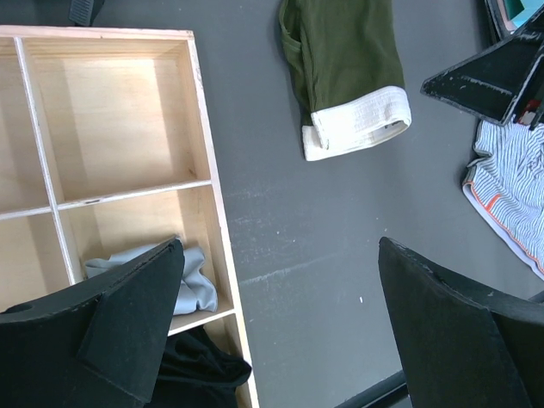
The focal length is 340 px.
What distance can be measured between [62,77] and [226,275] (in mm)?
198

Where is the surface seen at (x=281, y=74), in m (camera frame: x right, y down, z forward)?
(0.010, -0.130, 0.336)

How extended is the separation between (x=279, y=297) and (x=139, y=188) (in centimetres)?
17.8

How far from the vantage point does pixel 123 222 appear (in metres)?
0.280

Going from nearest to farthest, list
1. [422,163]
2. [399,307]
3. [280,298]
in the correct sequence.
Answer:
[399,307]
[280,298]
[422,163]

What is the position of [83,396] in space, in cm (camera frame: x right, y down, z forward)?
(-4.4, 4.5, 7.9)

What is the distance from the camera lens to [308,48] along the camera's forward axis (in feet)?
1.061

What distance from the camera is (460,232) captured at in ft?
1.554

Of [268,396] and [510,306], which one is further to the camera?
[268,396]

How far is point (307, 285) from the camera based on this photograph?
1.205 feet

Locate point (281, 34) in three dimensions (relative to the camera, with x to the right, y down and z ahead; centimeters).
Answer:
(0.9, -16.8, 33.0)

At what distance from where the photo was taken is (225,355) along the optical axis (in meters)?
0.286

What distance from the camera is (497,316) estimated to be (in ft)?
0.217

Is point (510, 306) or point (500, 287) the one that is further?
point (500, 287)

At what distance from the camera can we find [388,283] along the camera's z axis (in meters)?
0.134

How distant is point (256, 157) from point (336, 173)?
0.097 metres

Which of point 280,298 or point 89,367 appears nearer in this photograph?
point 89,367

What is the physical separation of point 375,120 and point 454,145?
0.581 feet

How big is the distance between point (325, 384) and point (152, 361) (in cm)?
33.1

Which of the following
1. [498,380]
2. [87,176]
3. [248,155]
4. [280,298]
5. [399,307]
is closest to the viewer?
[498,380]

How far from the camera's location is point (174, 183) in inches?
10.99

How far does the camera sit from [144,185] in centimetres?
28.5

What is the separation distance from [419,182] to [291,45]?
240 millimetres
